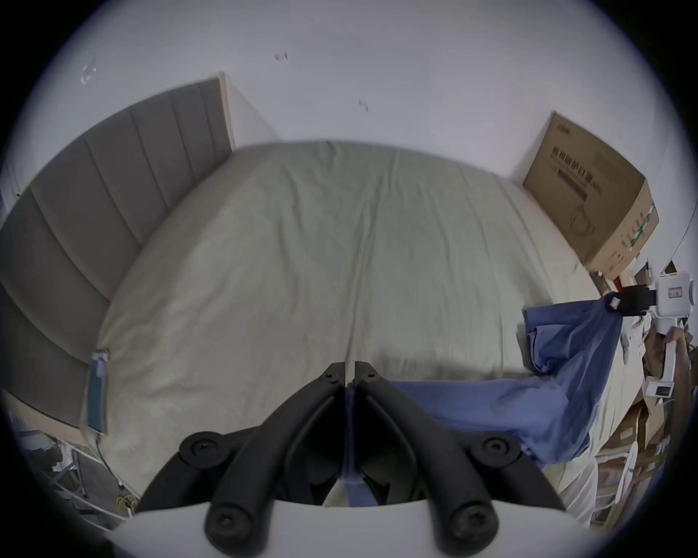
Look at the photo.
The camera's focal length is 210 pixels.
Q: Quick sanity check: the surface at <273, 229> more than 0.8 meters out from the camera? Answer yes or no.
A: No.
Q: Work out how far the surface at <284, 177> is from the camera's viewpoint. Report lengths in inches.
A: Roughly 21 inches.
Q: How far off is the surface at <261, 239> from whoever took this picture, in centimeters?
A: Roughly 37 centimeters.
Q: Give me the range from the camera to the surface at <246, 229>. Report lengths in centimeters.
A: Roughly 39 centimeters.
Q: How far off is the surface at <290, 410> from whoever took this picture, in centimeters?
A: Roughly 7 centimeters.
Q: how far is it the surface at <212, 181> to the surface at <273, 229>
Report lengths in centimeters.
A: Roughly 41 centimeters.
